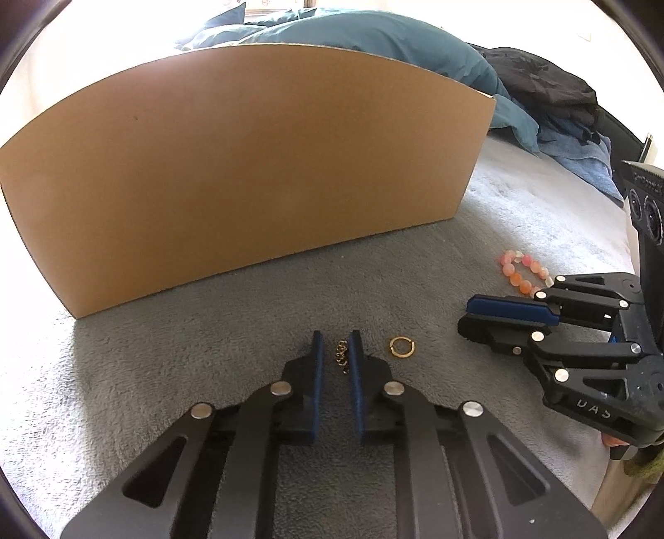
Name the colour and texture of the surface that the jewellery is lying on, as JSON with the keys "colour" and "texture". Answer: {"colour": "grey", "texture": "soft and fuzzy"}
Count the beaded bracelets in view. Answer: One bracelet
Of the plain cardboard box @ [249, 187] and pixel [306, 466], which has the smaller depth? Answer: Pixel [306, 466].
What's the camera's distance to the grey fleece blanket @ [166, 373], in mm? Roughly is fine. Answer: ~88 millimetres.
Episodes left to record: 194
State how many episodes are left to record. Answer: There are 194 episodes left to record.
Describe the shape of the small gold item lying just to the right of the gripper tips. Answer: It is a small round ring shape with an open centre.
